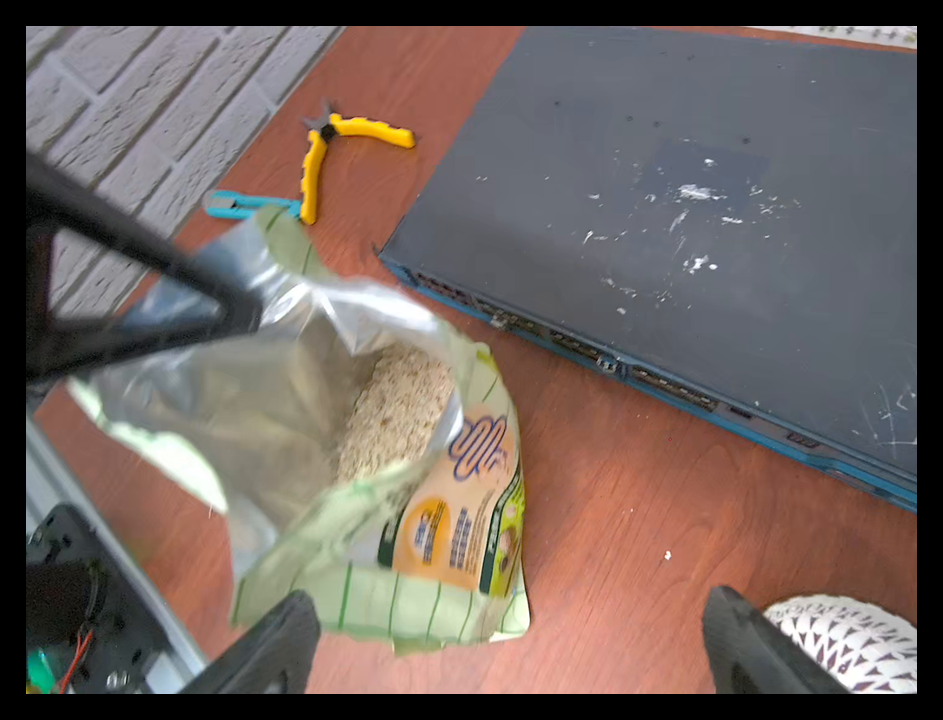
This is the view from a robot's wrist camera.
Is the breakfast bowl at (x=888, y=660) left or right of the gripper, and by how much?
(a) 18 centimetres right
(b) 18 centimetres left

(a) 18 centimetres right

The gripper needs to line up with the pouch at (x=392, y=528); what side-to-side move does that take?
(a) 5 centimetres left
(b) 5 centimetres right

(a) 5 centimetres left

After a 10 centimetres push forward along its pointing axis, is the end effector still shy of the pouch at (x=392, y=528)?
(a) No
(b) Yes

(a) No

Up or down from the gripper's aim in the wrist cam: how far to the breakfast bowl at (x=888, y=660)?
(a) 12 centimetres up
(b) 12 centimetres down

(b) 12 centimetres down

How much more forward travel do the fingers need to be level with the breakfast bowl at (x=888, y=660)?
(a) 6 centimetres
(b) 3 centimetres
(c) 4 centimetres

(a) 6 centimetres

